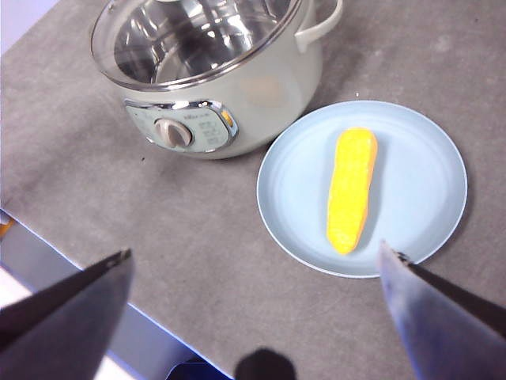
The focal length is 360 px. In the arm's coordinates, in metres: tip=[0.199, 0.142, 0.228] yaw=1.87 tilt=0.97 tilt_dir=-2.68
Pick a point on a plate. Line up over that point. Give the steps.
Plate: pixel (427, 151)
Going straight down, the gripper lands at: (314, 352)
Error right in the picture: about 0.132 m
Error up in the picture: about 0.182 m
Picture right, in the arm's axes = (cos(yaw), sin(yaw)) = (cos(1.87), sin(1.87)) = (-0.295, 0.956)
Picture up, in the arm's axes = (-sin(yaw), cos(yaw)) = (-0.956, -0.295)
Move = error right * picture right + error up * picture up = 0.132 * (-0.295, 0.956) + 0.182 * (-0.956, -0.295) = (-0.213, 0.073) m
Goal = tip + move = (0.199, 0.142) + (-0.213, 0.073) = (-0.014, 0.215) m
Length of the move = sqrt((-0.213)^2 + 0.073^2) = 0.225 m
Lined up to begin with (within 0.02 m)? 0.225 >= 0.02, so no
